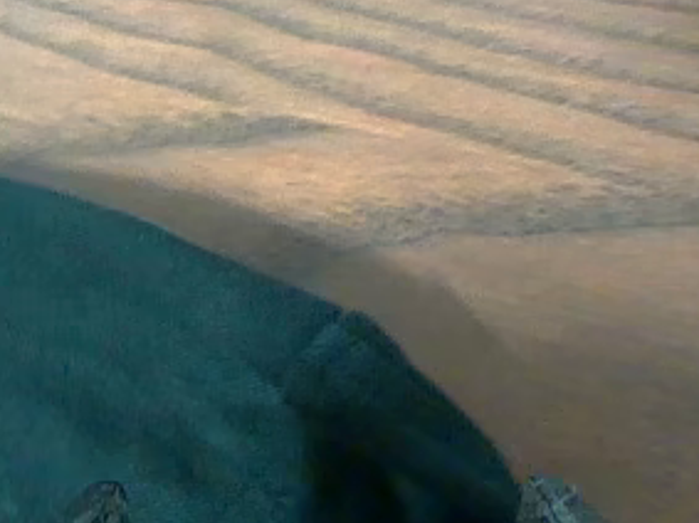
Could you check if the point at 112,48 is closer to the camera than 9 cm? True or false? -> false
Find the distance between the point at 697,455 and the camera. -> roughly 0.129 m
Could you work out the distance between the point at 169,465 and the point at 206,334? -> roughly 0.024 m
